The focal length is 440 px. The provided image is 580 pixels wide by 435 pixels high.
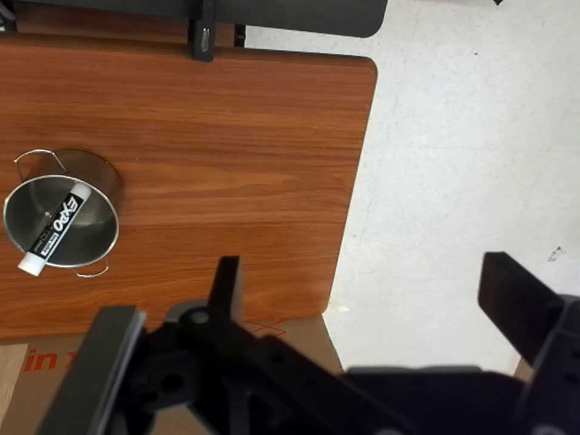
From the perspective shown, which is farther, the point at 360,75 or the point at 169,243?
the point at 169,243

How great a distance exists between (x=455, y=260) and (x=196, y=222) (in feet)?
4.301

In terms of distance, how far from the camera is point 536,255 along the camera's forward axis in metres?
1.671

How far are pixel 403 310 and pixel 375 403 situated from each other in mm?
1694

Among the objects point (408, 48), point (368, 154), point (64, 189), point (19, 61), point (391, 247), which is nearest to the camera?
point (19, 61)

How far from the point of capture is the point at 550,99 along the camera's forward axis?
132.1 cm

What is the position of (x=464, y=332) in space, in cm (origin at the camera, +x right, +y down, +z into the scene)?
(71.9, 47.5, 183.3)

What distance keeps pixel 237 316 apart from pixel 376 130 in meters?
1.181

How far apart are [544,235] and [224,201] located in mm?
1519

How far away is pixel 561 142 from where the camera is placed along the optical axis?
1.411 metres

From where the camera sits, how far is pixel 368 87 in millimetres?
441

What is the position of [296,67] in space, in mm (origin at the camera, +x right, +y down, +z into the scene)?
(6, -141, 416)

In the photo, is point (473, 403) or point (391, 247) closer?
point (473, 403)

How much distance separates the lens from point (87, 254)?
41.9 centimetres

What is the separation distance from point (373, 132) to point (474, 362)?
1275 millimetres

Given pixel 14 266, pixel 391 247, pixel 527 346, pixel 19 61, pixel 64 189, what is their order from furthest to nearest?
pixel 391 247
pixel 14 266
pixel 64 189
pixel 19 61
pixel 527 346

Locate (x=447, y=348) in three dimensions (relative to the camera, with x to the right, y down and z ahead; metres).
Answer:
(0.664, 0.555, 1.874)

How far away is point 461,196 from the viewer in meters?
1.442

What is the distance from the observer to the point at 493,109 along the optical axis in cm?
129.8

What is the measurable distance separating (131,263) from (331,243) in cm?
23.6

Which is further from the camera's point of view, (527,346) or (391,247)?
(391,247)

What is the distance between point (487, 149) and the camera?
1.365 m

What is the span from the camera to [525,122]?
1.344 metres
